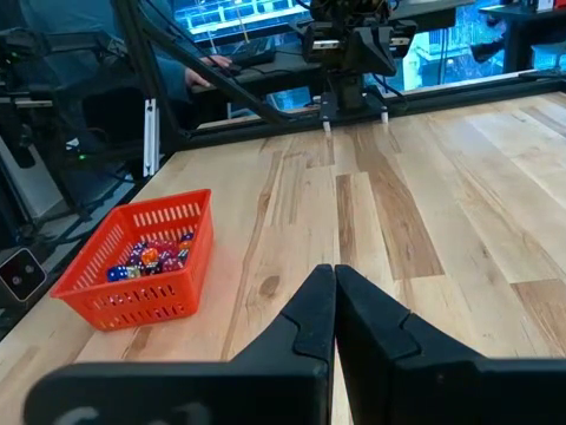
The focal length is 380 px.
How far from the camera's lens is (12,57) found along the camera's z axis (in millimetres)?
695

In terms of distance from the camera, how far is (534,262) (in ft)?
1.012

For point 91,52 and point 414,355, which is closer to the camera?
point 414,355

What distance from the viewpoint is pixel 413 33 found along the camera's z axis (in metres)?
0.576

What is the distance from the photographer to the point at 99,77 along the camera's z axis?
2.550ft

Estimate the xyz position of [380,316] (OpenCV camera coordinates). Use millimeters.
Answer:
(19, 20, 72)

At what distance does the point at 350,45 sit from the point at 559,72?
0.441 meters

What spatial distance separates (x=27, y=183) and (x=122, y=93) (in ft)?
8.027

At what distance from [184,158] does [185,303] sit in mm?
458

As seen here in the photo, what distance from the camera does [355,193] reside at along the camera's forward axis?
0.477 m

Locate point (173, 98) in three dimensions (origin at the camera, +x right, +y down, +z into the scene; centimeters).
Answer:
(-21.8, -22.9, 78.1)

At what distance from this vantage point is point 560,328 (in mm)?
249

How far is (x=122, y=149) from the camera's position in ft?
2.725

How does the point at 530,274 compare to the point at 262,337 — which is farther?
the point at 530,274

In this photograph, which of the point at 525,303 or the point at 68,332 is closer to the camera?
the point at 525,303

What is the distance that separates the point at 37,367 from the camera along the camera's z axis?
321 mm

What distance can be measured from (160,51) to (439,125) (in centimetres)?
53.3
